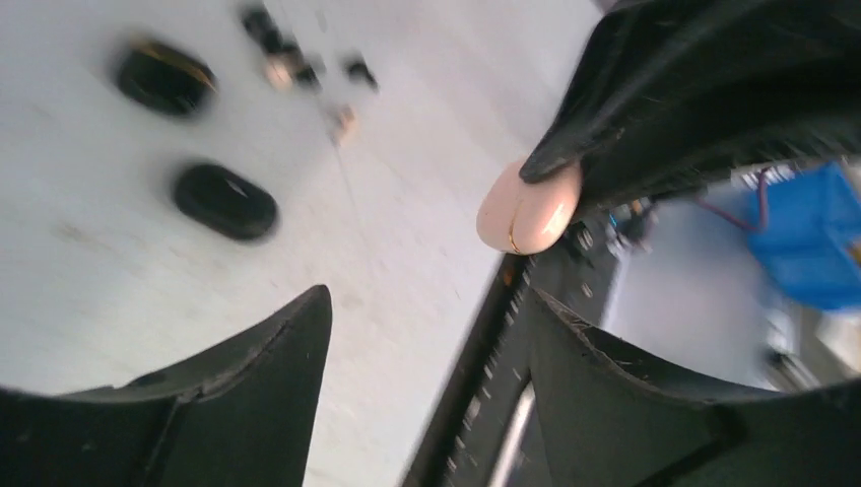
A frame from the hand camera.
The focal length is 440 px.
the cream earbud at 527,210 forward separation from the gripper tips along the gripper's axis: 5.4 centimetres
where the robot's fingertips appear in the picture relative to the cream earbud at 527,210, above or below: Below
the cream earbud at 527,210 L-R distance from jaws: Right by 4.4 centimetres
